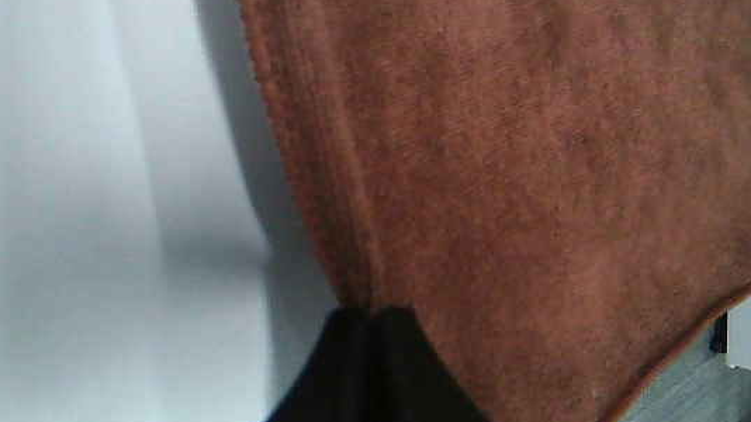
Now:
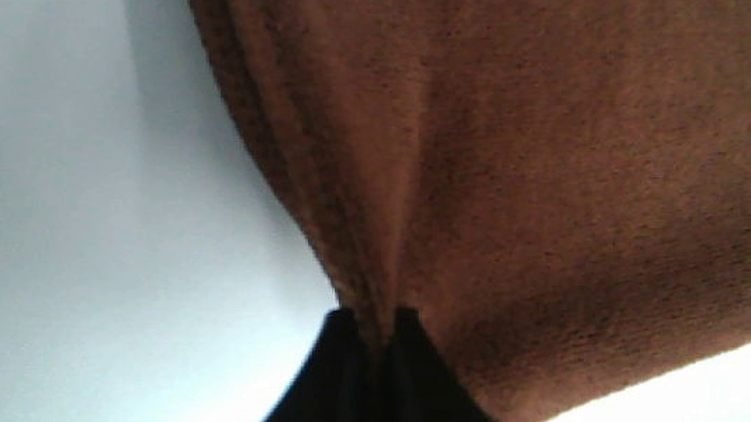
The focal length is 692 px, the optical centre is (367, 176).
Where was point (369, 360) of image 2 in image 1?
on the gripper
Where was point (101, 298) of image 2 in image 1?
out of view
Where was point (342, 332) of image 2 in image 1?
on the gripper
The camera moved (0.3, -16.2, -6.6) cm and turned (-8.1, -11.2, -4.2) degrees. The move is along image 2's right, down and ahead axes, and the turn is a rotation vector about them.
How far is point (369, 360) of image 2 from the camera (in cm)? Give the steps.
Same point in image 1: it moves with the camera, so can't triangulate
Depth ≈ 10.3 cm
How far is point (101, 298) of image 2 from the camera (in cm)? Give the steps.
Same point in image 1: out of view, so can't triangulate
Depth ≈ 13.7 cm
